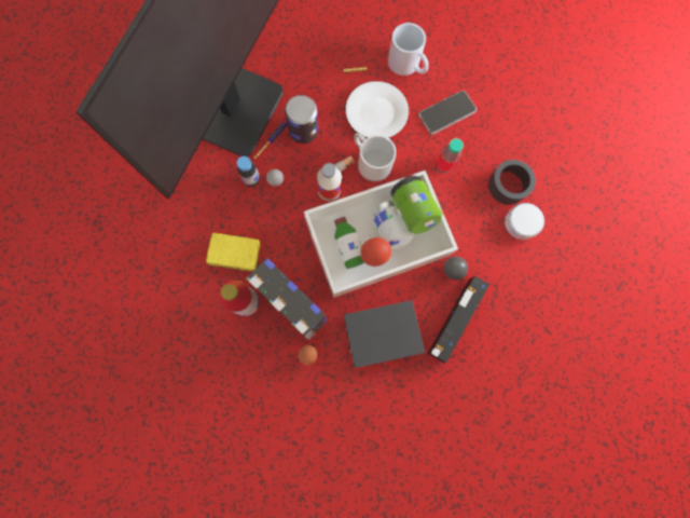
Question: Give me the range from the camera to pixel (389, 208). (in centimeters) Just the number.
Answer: 106.2

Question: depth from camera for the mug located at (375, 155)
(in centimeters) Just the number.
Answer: 116.1

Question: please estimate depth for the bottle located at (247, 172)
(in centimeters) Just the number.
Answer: 106.1

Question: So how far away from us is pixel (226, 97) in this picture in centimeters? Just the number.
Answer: 109.6

